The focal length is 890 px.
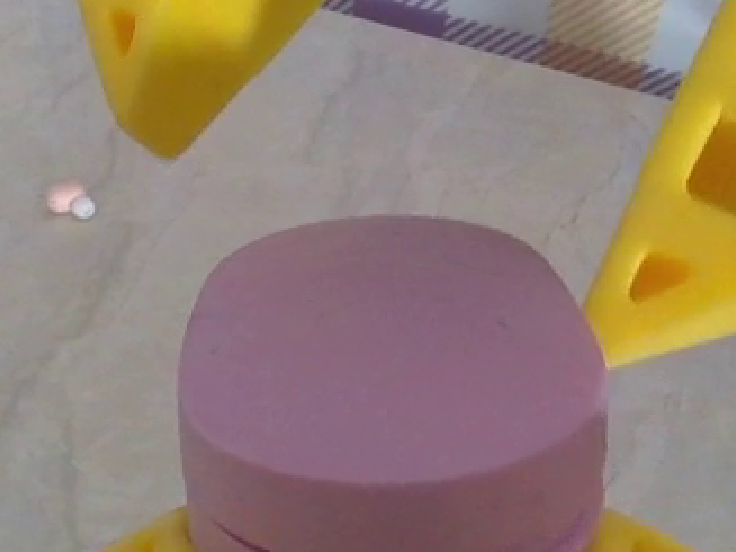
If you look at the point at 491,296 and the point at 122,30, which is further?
the point at 122,30

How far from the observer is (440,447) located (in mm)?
68

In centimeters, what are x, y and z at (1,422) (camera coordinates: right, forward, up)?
(-15.5, 38.0, -6.2)

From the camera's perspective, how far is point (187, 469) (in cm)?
7.7

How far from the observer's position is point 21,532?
0.34 m

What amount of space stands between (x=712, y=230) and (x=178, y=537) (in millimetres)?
60

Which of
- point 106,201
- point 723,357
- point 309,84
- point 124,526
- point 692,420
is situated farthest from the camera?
point 309,84

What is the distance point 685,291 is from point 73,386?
351mm

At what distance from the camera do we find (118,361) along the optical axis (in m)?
0.41

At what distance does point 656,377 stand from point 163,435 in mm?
233

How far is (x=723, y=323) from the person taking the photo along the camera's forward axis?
94 millimetres

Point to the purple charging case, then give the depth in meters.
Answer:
(392, 393), 0.074 meters

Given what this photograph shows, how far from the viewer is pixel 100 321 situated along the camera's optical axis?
43.0 centimetres

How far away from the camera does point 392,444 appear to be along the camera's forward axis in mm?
68

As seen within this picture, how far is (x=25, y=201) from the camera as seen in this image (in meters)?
0.50

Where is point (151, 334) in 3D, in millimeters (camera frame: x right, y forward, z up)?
(-103, 426, -28)

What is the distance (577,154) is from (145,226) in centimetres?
28.2

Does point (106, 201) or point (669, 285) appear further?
point (106, 201)
